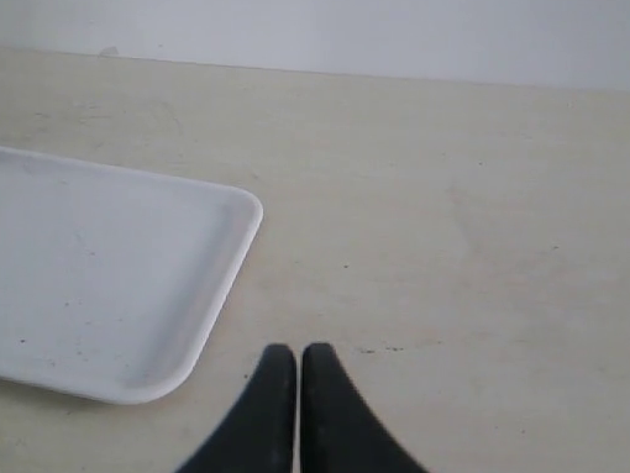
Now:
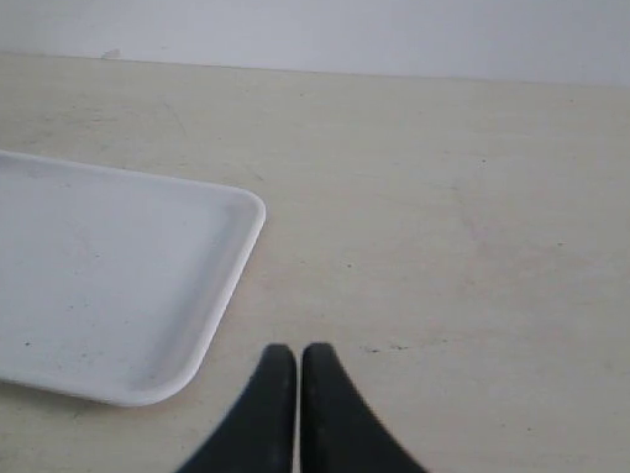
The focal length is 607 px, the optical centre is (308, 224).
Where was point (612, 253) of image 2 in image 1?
[606, 258]
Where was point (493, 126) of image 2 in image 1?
[490, 129]
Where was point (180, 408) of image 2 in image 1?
[175, 406]
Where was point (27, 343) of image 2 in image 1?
[22, 340]
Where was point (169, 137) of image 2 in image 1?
[166, 135]
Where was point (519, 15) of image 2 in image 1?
[517, 19]
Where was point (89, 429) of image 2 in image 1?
[83, 426]
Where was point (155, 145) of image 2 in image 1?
[151, 143]
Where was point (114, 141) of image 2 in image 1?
[111, 138]
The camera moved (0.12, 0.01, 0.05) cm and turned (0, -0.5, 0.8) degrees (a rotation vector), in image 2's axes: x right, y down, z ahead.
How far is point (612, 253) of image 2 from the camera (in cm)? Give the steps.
Match in image 1: (606, 258)
Lens distortion: small
Corrected for the turn = (606, 258) rotated by (0, 0.5, -0.8) degrees = (613, 254)
Shift in x = 613 - 612 = 1 px, too small to triangulate
Depth by eye ~ 42.4 cm
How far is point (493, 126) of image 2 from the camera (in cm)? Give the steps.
Match in image 1: (490, 129)
Lens distortion: small
Corrected for the turn = (490, 129) rotated by (0, 0.5, -0.8) degrees = (494, 126)
Shift in x = 494 - 493 = 1 px, too small to triangulate
Depth by eye ~ 57.2 cm
